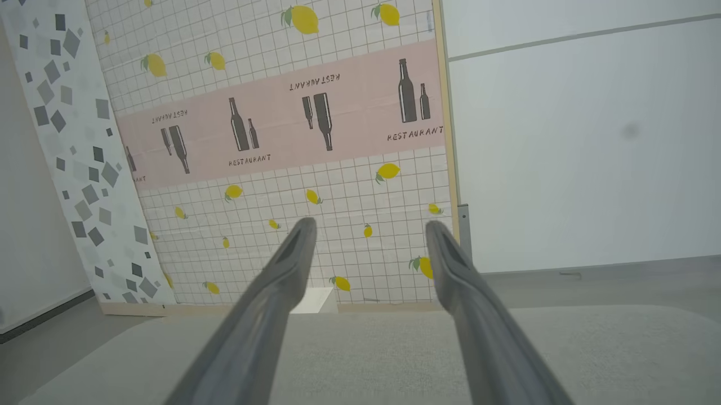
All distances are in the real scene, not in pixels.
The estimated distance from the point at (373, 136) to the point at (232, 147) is 509 mm.
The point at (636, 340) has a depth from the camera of 330 mm.
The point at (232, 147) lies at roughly 984 mm from the camera.
